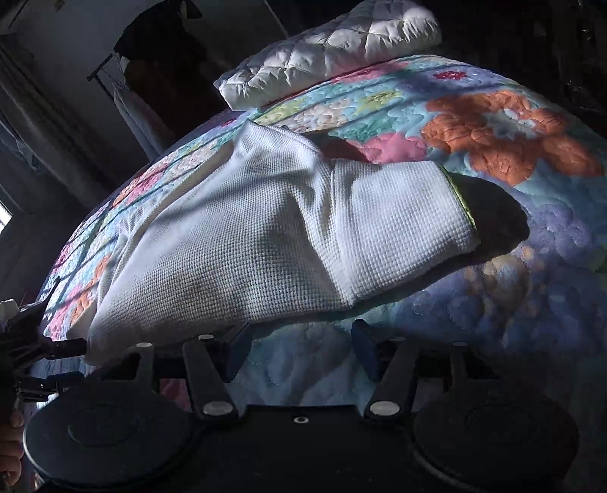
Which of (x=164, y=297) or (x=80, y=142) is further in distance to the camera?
(x=80, y=142)

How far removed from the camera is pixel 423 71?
0.327 metres

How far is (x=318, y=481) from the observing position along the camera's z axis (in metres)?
0.039

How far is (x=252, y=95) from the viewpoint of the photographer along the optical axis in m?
0.510

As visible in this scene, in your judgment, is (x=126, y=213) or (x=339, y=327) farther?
(x=126, y=213)

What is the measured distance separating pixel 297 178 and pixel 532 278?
16.2 cm

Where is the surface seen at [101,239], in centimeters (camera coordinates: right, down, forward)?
(-48.5, -5.9, 56.6)

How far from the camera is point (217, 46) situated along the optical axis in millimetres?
808

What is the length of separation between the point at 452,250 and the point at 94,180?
1.642 metres

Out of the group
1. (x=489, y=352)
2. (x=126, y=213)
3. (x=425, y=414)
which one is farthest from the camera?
(x=126, y=213)

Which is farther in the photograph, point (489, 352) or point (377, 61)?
point (377, 61)

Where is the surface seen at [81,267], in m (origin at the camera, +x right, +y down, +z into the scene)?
(-0.539, 0.009, 0.544)

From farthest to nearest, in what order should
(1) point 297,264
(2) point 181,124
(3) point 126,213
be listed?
(2) point 181,124 > (3) point 126,213 > (1) point 297,264

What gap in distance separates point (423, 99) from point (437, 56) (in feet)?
0.882

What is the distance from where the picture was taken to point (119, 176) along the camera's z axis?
1307 millimetres

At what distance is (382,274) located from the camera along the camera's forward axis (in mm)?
134

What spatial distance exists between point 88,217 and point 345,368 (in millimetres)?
1220

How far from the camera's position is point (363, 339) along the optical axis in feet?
0.357

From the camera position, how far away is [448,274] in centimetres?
13.9

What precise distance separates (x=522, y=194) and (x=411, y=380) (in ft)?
0.536

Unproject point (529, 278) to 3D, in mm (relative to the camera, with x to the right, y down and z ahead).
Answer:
(124, 8, 116)

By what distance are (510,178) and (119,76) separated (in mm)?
1398

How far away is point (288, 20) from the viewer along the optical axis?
780mm
